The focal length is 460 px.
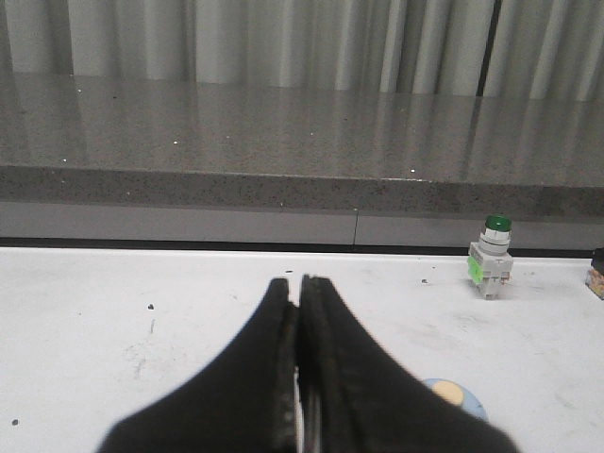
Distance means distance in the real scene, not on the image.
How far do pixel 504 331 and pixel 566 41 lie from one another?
37.26 inches

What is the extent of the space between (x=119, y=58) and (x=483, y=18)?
82.2 centimetres

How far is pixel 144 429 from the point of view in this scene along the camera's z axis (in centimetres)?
5.8

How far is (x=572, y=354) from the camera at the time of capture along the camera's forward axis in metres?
0.399

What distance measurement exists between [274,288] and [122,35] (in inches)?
42.12

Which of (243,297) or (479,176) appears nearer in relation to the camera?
(243,297)

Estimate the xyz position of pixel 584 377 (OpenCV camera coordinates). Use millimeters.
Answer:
(226, 138, 373)

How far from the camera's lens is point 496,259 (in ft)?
1.484

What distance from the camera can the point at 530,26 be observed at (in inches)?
42.45

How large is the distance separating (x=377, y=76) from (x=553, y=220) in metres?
0.656

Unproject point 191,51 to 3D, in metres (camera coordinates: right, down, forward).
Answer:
(-0.254, -0.350, 1.057)

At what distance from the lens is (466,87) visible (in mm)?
1121

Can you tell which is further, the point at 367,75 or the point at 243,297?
the point at 367,75

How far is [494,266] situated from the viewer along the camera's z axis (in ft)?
1.489

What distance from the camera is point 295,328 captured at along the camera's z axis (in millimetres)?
106

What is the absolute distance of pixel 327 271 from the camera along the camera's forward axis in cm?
50.6

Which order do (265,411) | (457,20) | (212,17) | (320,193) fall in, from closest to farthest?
1. (265,411)
2. (320,193)
3. (212,17)
4. (457,20)

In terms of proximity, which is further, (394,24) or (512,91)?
(512,91)

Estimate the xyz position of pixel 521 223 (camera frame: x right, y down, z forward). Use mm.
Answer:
(255, 21, 545)

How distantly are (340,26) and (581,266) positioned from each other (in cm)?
72.1

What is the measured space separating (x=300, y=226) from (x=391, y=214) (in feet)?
0.345

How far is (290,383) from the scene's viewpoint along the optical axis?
78mm

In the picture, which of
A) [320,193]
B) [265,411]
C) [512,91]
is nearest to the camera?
[265,411]
